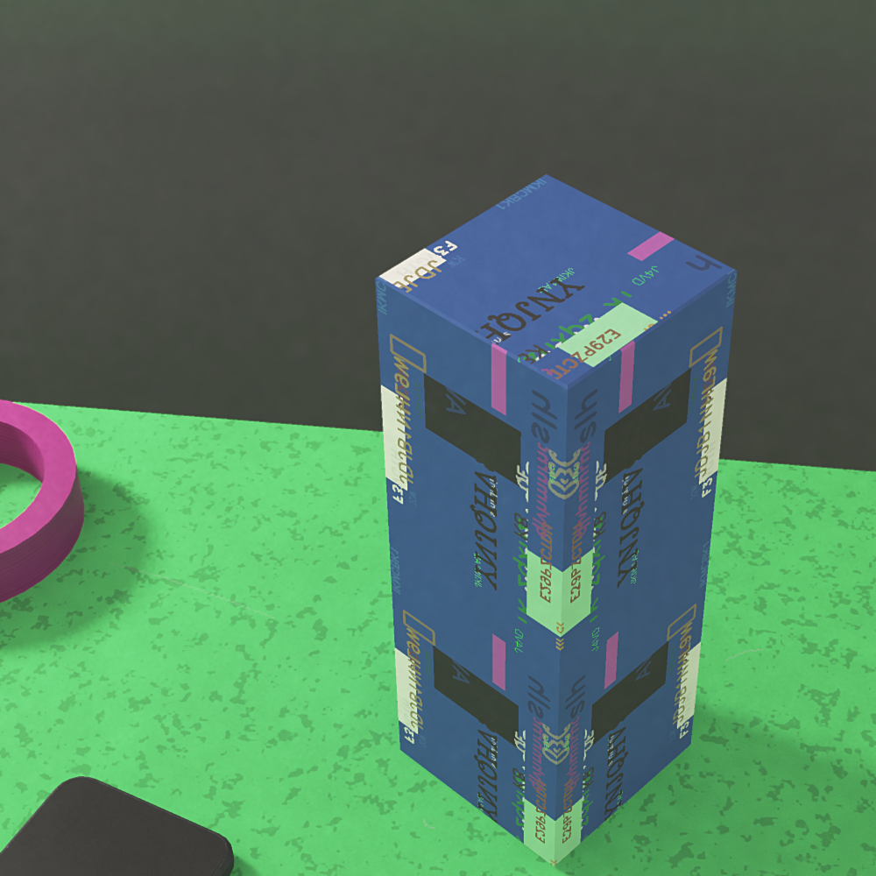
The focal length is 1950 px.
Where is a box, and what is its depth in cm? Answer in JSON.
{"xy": [551, 503], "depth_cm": 54.0}
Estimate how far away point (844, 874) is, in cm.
63.9
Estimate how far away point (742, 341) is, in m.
1.02
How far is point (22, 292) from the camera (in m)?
1.07
